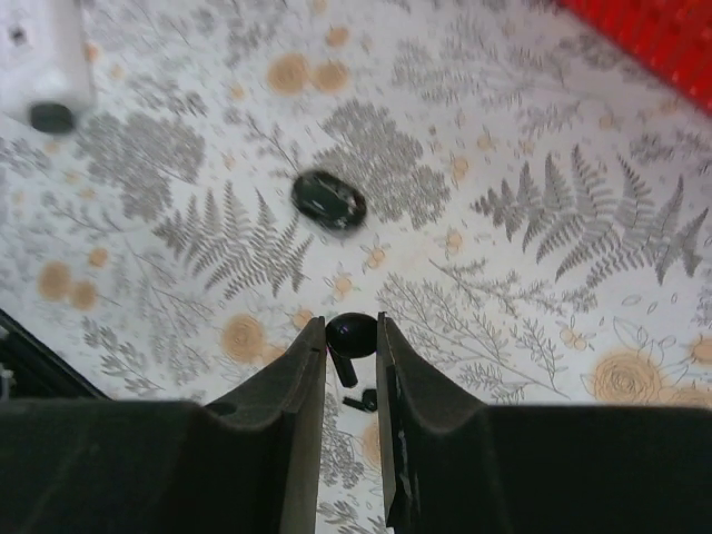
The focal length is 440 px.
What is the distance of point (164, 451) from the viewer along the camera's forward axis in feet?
0.104

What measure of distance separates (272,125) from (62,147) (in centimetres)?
23.6

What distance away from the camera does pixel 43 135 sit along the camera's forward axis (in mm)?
457

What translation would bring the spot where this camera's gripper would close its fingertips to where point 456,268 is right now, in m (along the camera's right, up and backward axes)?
(0.078, 0.022, -0.185)

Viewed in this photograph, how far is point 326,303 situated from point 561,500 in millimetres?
328

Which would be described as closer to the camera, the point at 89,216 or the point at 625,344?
the point at 625,344

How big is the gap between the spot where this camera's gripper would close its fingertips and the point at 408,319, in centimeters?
19.4

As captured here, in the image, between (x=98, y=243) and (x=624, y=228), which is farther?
(x=98, y=243)

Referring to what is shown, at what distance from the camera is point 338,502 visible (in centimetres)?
32.6

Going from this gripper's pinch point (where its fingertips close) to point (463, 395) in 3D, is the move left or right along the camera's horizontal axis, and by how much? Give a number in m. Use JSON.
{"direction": "right", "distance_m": 0.021}

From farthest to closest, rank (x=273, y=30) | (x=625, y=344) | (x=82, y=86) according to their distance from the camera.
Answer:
1. (x=82, y=86)
2. (x=273, y=30)
3. (x=625, y=344)

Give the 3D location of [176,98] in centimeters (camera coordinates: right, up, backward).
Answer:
(-17.4, 16.8, -42.0)

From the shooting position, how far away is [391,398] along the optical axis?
0.080 metres

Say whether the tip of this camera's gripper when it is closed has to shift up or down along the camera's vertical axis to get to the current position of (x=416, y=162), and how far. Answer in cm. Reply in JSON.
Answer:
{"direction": "up", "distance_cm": 10.7}

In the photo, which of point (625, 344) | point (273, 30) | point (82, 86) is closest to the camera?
point (625, 344)

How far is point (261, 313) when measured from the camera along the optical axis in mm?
368

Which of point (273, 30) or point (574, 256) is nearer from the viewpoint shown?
point (574, 256)

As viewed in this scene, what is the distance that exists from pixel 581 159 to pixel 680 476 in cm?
33.8

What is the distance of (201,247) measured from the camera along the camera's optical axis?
1.283 feet

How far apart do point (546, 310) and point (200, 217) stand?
30.0 cm

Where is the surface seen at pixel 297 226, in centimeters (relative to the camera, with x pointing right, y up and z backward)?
(-5.0, 3.8, -37.1)

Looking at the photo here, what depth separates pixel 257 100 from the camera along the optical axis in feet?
1.303

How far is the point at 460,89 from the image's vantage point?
352 mm

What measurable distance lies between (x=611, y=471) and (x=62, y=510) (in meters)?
0.038

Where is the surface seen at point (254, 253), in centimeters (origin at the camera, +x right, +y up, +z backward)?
(-8.8, 1.6, -37.8)

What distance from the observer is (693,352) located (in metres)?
0.288

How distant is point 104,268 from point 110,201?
0.066 m
